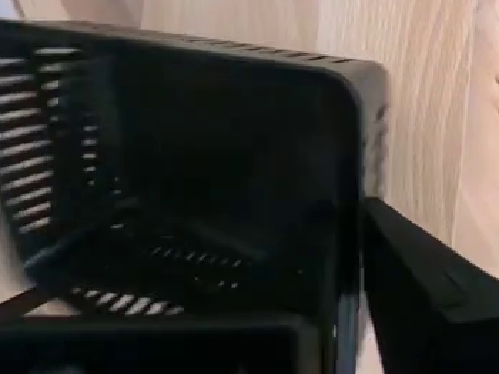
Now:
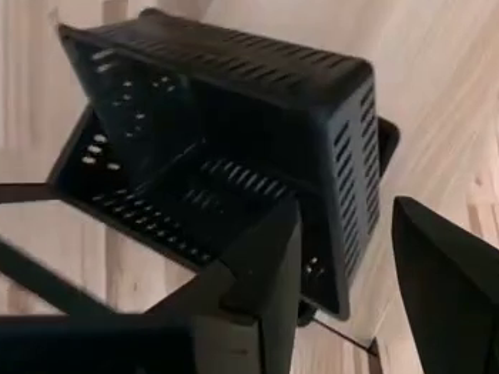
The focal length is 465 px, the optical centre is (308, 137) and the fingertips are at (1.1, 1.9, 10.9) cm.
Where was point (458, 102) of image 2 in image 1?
[437, 6]
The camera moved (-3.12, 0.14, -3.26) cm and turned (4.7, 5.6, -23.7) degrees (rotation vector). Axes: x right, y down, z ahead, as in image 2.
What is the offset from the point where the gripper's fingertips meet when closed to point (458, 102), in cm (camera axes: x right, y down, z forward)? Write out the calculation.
Match in image 1: (437, 6)
Lens distortion: small
Corrected for the turn = (437, 6) rotated by (-4.7, -5.6, 23.7) degrees = (421, 99)
Parallax in x = 421 - 458 = -37 px
Pixels from centre = 421 - 308 = 113 px
Depth = (focal length * move right - pixels from centre * move ahead) / parallax = (465 * (-3.12) - 113 * (-3.26)) / (-37) = (-1450.8 - (-368.38)) / (-37) = -1082.42 / (-37) = 29.3 cm
Right of the camera = (x - centre x) * depth / focal length = (458 - 308) * 29.3 / 465 = 9.5 cm
Down from the camera = (y - centre y) * depth / focal length = (102 - 137) * 29.3 / 465 = -2.2 cm
Offset = (right, down, depth) - fingertips = (9.5, -2.2, 29.3) - (1.1, 1.9, 10.9) = (8.4, -4.1, 18.4) cm
Between the fingers? no
